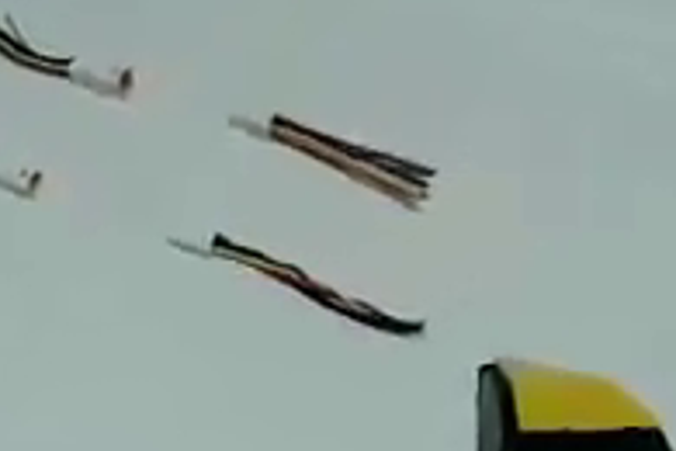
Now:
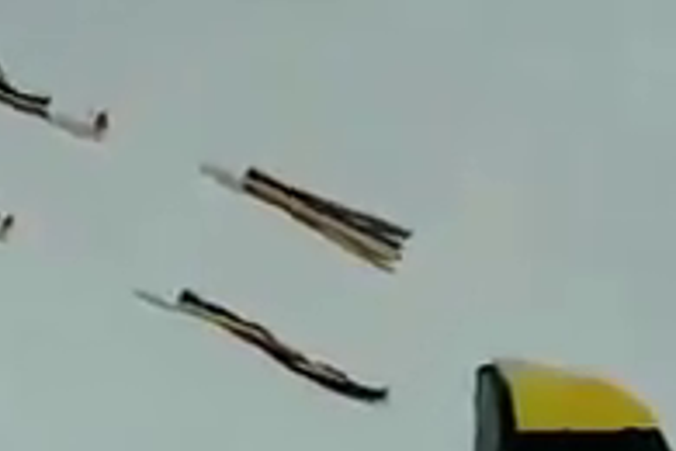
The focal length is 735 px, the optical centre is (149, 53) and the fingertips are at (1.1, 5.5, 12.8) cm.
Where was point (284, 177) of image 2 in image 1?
[308, 123]
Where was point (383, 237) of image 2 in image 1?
[410, 176]
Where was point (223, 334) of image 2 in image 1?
[256, 276]
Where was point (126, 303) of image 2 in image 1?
[157, 251]
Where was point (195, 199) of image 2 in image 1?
[225, 149]
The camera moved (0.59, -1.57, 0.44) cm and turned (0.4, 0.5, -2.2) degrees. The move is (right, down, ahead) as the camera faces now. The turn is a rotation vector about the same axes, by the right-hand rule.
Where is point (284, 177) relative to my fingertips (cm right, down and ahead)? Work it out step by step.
Same point in image 1: (308, 123)
Lens distortion: small
Corrected for the turn = (308, 123) rotated by (-0.4, -0.5, 2.2) degrees = (299, 134)
Shift in y = 134 - 177 = -43 px
Pixels from centre = 134 - 53 = 81 px
Depth = (focal length · move down - pixels from centre · move ahead) / shift = (735 · (-1.57) - 81 · 0.44) / (-43) = (-1153.95 - 35.64) / (-43) = -1189.59 / (-43) = 27.7 cm
Right of the camera ≈ 5.2 cm
Down from the camera ≈ 4.8 cm
Offset = (right, down, depth) - fingertips = (5.2, 4.8, 27.7) - (1.1, 5.5, 12.8) = (4.1, -0.7, 14.9) cm
Between the fingers? no
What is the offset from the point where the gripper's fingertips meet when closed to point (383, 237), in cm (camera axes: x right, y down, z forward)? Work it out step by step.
Same point in image 1: (410, 176)
Lens distortion: too large to triangulate
Depth ≈ 25.3 cm
Right of the camera ≈ 8.5 cm
Down from the camera ≈ 6.7 cm
Offset = (right, down, depth) - fingertips = (8.5, 6.7, 25.3) - (1.1, 5.5, 12.8) = (7.4, 1.2, 12.5) cm
Between the fingers? no
